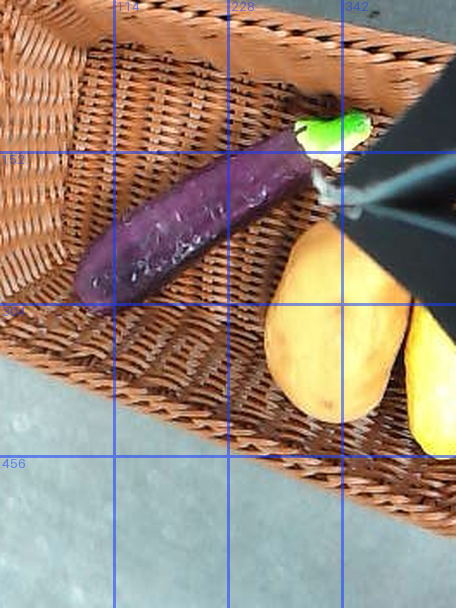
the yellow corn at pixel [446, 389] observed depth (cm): 32.4
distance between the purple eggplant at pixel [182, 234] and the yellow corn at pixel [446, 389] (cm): 13.1
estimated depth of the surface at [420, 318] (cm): 32.4
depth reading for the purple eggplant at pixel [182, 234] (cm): 35.8
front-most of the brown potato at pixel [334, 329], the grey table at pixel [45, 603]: brown potato
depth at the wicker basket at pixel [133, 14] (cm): 32.1
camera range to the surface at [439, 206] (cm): 11.1
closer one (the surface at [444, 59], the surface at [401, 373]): surface at [444, 59]
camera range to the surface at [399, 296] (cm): 32.1
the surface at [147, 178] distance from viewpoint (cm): 40.0
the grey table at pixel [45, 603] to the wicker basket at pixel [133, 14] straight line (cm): 37.4
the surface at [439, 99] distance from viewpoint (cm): 9.0
